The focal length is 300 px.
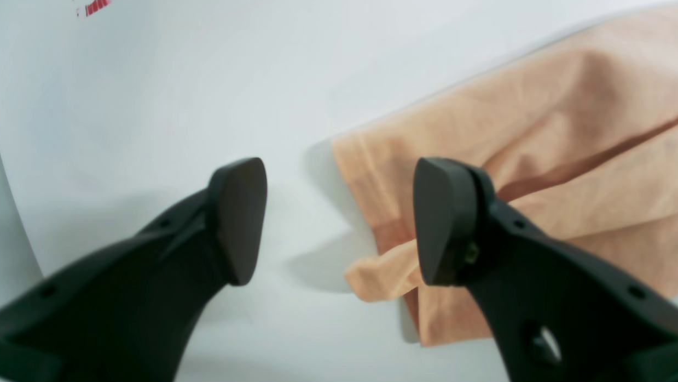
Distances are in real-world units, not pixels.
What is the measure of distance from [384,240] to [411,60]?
0.11 meters

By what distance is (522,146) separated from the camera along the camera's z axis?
160 millimetres

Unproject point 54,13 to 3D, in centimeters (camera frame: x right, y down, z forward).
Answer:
(-22.1, -13.7, 23.4)

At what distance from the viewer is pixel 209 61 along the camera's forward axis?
0.21 meters

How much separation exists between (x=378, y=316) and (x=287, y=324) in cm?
7.2

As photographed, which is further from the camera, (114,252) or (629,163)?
(629,163)

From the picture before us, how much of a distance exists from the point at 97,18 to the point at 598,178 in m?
0.34

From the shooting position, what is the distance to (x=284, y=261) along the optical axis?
0.715 feet

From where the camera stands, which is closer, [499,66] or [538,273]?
[538,273]

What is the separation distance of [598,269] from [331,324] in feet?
0.62

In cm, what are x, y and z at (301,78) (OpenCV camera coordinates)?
(-2.4, -7.3, 19.3)

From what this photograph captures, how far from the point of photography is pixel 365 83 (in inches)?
7.24

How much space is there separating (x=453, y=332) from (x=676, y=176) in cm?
14.4

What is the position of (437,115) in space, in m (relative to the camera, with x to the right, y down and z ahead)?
(0.055, -0.042, 0.164)

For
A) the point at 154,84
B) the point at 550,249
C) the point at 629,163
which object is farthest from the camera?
the point at 154,84

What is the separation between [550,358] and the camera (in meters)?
0.06

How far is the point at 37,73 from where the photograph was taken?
24.8cm

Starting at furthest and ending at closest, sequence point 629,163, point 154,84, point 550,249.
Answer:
point 154,84 → point 629,163 → point 550,249

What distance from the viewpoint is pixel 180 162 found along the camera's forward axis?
227 millimetres

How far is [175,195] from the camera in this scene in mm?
233

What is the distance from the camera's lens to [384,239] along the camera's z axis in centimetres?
18.7

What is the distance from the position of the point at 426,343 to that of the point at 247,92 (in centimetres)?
20.5

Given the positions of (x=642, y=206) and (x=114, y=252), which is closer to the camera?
(x=114, y=252)
